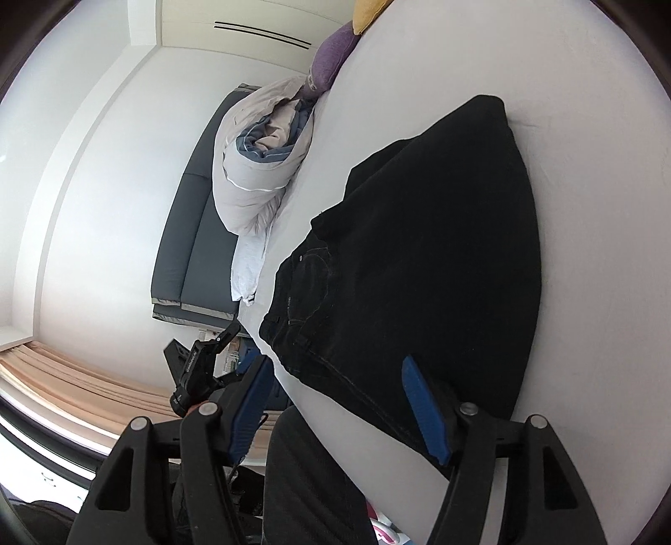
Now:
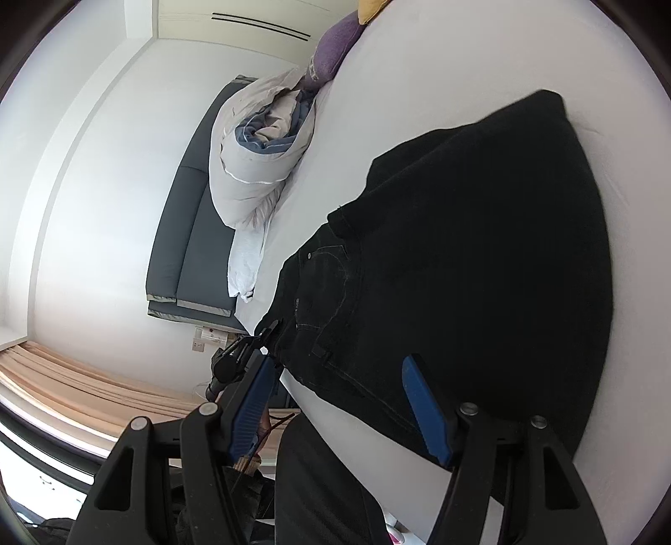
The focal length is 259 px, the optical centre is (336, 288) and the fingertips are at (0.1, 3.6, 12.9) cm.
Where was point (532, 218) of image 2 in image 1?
[477, 214]
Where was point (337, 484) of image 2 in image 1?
[324, 474]
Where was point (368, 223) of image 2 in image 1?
[346, 226]
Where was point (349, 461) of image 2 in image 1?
[336, 451]
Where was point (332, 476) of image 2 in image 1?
[319, 467]
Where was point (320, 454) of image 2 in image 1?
[309, 445]
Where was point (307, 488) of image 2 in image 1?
[297, 478]
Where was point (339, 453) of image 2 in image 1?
[327, 444]
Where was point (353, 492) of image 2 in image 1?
[339, 482]
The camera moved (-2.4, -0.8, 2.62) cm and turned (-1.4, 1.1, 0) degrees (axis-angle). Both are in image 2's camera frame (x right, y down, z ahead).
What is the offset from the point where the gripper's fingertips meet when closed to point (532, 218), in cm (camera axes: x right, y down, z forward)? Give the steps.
Match in image 1: (477, 214)
Lens distortion: too large to triangulate
Depth by eye ≈ 10.9 cm
Right of the camera ≈ 10.9 cm
Down from the camera ≈ -3.9 cm
Offset = (right, down, depth) - fingertips = (10.9, -3.9, 10.9) - (0.1, 3.6, 12.9) = (10.8, -7.5, -2.0) cm
If I closed now, would that point be between the fingertips? no
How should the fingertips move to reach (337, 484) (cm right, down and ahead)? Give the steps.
Match in image 1: (324, 474)
Lens distortion: too large to triangulate
Depth by eye ≈ 24.3 cm
Right of the camera ≈ 0.2 cm
Down from the camera ≈ 23.3 cm
Offset = (right, down, depth) - fingertips = (0.2, 23.3, 24.3) - (0.1, 3.6, 12.9) = (0.1, 19.7, 11.4) cm
If I closed now, would that point be between the fingertips? no
